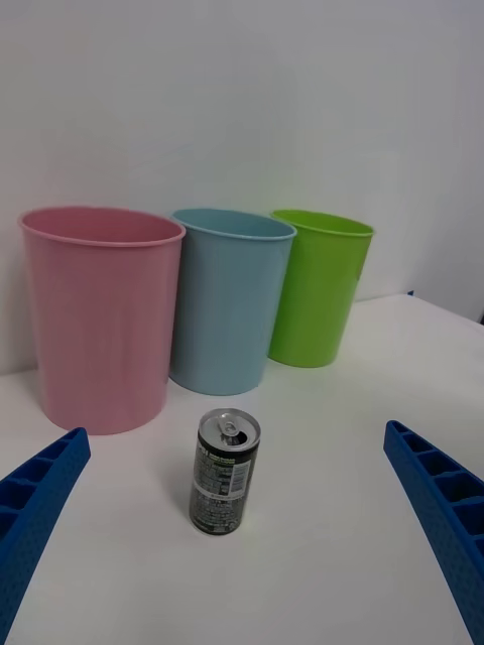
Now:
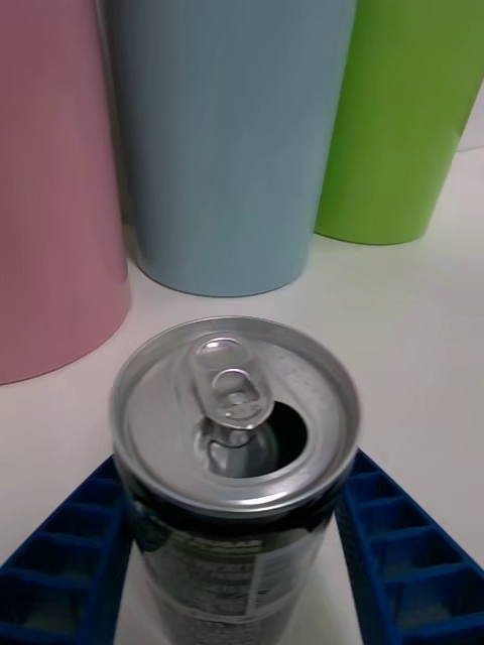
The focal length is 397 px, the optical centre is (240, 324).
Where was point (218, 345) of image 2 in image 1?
[225, 415]
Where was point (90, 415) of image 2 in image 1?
[154, 452]
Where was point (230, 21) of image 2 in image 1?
[230, 283]
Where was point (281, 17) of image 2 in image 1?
[251, 281]
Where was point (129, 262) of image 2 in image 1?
[162, 372]
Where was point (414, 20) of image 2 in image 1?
[316, 265]
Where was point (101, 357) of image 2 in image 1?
[155, 425]
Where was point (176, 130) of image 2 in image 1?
[202, 318]
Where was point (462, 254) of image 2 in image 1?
[354, 374]
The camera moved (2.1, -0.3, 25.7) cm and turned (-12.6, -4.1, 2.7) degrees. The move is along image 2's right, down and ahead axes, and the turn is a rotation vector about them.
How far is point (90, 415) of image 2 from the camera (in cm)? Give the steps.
Same point in image 1: (154, 452)
Lens distortion: small
With the camera's turn undone = (154, 452) rotated by (12.6, 4.1, -2.7) degrees = (190, 363)
Shift in x = 190 - 90 = 100 px
Pixels from centre = 190 - 240 = -50 px
Depth = (focal length * move right - pixels from centre * move ahead) / shift = (397 * 2.1 - (-50) * 25.7) / 100 = (833.7 - (-1285)) / 100 = 2118.7 / 100 = 21.2 cm
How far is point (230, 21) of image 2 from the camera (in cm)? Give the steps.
Same point in image 1: (230, 283)
Lens distortion: small
With the camera's turn undone = (230, 283) rotated by (12.6, 4.1, -2.7) degrees = (255, 191)
Shift in y = 191 - 21 = 170 px
Pixels from centre = 191 - 324 = -133 px
Depth = (focal length * move down - pixels from centre * move ahead) / shift = (397 * (-0.3) - (-133) * 25.7) / 170 = (-119.1 - (-3418.1)) / 170 = 3299 / 170 = 19.4 cm
